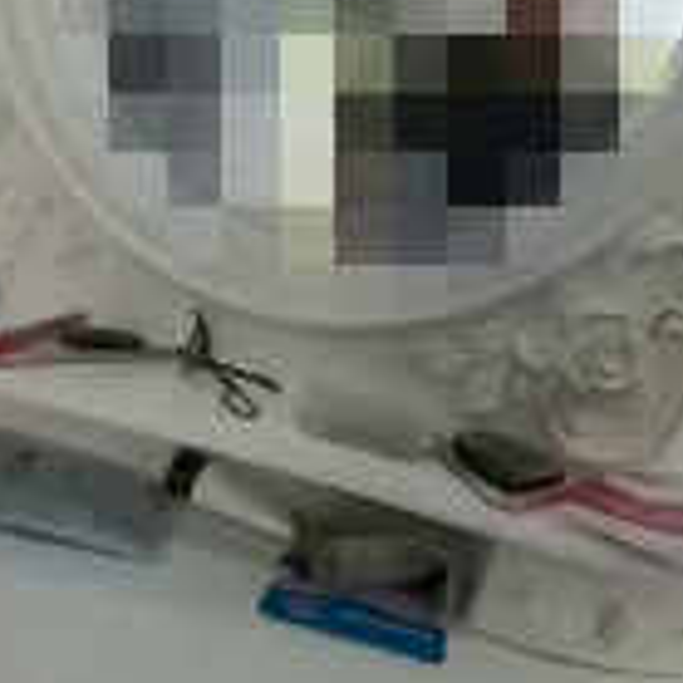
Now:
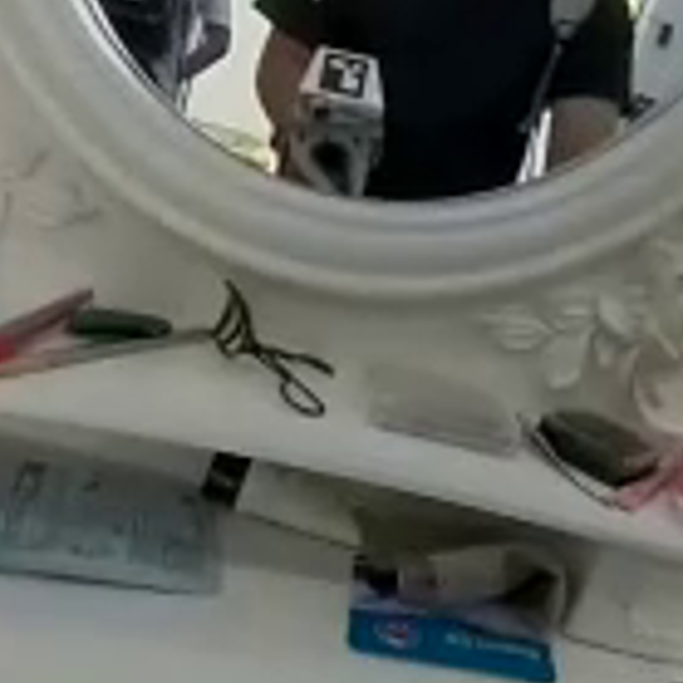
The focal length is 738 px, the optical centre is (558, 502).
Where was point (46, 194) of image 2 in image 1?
[54, 232]
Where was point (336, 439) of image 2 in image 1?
[267, 439]
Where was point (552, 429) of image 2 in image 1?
[462, 445]
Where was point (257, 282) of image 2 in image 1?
[219, 311]
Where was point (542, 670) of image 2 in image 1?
[434, 651]
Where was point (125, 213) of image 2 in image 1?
[115, 251]
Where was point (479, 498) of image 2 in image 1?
[375, 491]
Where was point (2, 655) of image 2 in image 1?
out of view
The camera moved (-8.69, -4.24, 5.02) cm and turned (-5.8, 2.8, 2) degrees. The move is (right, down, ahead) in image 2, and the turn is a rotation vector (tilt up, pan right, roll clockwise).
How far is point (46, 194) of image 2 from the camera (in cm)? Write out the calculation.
Match in image 1: (54, 232)
Lens distortion: too large to triangulate
Depth by eye: about 32.8 cm
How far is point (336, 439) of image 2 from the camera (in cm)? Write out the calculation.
Match in image 1: (267, 439)
Lens distortion: too large to triangulate
Depth by eye: about 34.4 cm
